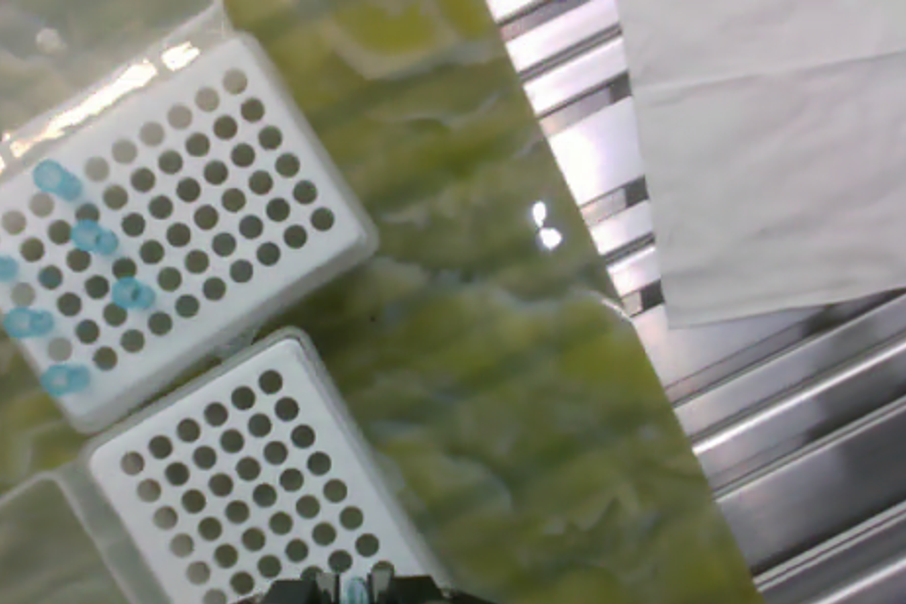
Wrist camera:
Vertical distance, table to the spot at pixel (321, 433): 0.06 metres.
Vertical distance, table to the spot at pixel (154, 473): 0.06 metres.
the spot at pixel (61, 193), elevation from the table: 0.06 metres.
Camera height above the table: 0.35 metres.
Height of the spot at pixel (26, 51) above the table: 0.00 metres.
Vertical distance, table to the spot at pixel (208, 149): 0.05 metres.
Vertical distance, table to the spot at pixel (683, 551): 0.00 metres.
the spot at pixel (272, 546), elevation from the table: 0.06 metres.
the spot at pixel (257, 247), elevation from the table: 0.06 metres.
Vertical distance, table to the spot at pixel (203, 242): 0.06 metres.
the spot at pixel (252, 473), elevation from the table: 0.05 metres.
